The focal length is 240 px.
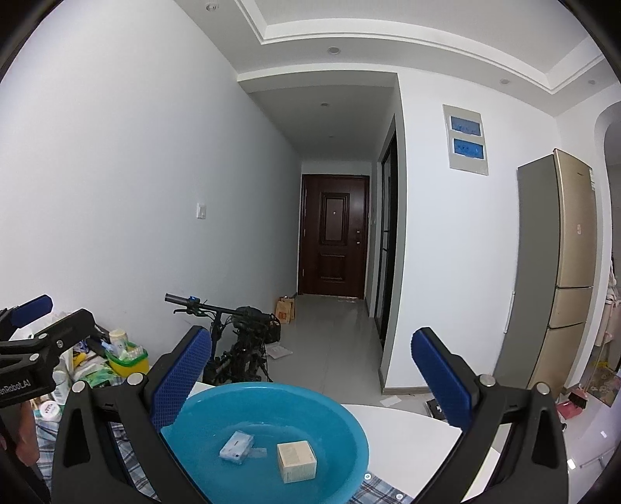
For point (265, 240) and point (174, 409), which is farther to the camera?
point (265, 240)

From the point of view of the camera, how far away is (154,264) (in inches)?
39.17

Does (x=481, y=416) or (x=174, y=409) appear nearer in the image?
(x=481, y=416)

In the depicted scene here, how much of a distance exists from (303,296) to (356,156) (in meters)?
2.626

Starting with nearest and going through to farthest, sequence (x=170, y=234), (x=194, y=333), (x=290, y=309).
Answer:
(x=194, y=333), (x=170, y=234), (x=290, y=309)

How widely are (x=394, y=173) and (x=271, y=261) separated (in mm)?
1722

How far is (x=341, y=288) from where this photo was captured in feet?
14.035

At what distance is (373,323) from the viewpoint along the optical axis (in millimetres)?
3014

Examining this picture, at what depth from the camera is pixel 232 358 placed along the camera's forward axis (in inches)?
48.35

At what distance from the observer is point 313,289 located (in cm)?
437.9

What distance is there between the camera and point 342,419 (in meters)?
0.363

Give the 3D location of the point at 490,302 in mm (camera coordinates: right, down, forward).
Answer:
(1297, 311, 1331)

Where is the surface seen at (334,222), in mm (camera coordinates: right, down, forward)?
(447, -645, 4180)

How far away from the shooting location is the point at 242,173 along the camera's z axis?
74.40 inches

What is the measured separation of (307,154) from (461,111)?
290.3 centimetres

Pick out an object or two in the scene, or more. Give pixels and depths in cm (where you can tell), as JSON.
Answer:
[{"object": "fridge", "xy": [559, 271]}, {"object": "box", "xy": [297, 461], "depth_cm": 28.2}, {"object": "packet", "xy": [237, 448], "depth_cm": 33.0}, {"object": "green-yellow tub", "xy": [124, 359], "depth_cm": 45.1}]

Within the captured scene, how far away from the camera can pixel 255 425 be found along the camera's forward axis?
415 millimetres

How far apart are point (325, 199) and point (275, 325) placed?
2.577m
